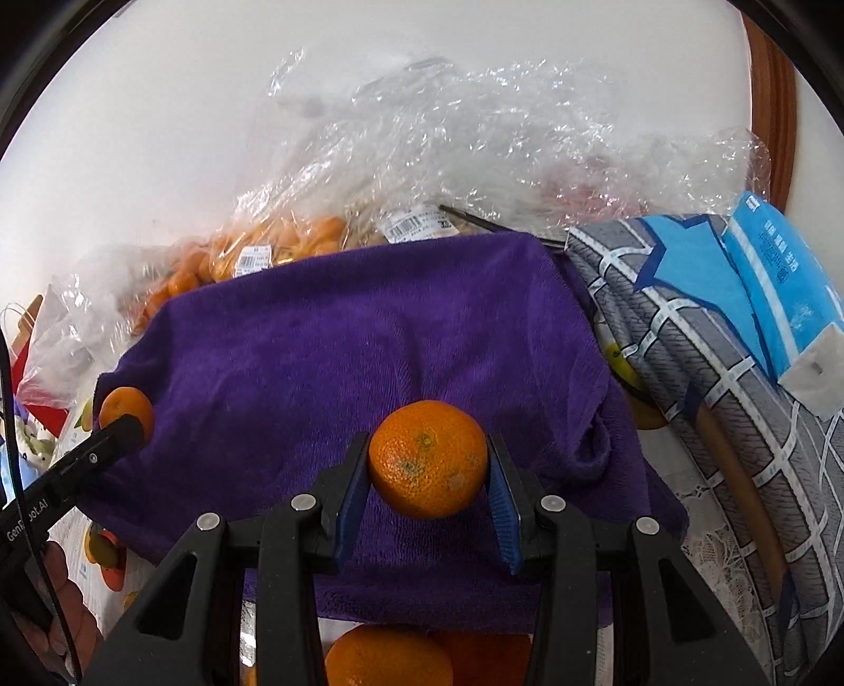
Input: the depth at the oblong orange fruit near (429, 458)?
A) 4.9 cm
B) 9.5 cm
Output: B) 9.5 cm
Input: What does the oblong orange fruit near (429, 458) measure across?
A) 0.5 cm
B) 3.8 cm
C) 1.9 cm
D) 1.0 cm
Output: B) 3.8 cm
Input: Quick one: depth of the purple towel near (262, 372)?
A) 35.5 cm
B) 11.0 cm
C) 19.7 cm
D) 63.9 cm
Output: C) 19.7 cm
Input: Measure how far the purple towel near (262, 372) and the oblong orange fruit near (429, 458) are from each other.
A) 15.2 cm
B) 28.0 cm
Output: A) 15.2 cm
